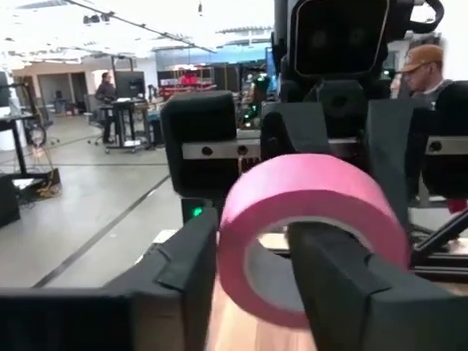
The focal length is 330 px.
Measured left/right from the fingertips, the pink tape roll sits 1 centimetre right.
